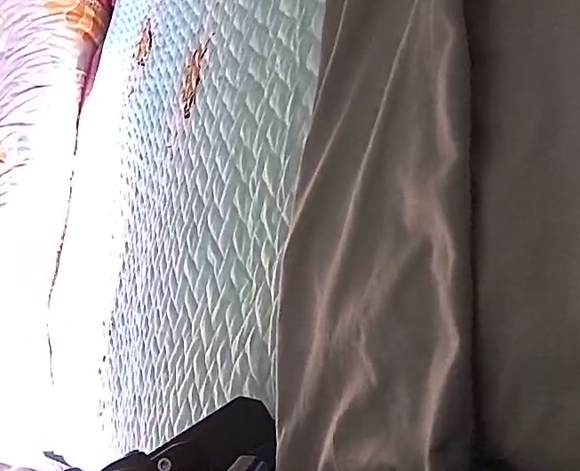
Is the point at [9, 102] less than 60 centimetres out from the lens?
Answer: No
Depth estimate for the point at [226, 26], please. Round it.
Answer: Around 54 centimetres
Tell me how far into the scene the point at [180, 110] sits, measured from the camera. Round it.
Answer: Around 62 centimetres
Estimate the camera's range to the point at [54, 169]. Round it.
Answer: Around 116 centimetres
What is the distance between the camera and the point at [305, 401]? Round it.
Answer: Around 23 centimetres
how far the point at [392, 371] from the point at [54, 169]
Round it.
Answer: Around 109 centimetres
Figure out whether the point at [392, 371] or the point at [194, 406] is nearer the camera.
Answer: The point at [392, 371]
how far is it the point at [305, 401] to the point at [9, 102]
Round it.
Answer: Around 113 centimetres
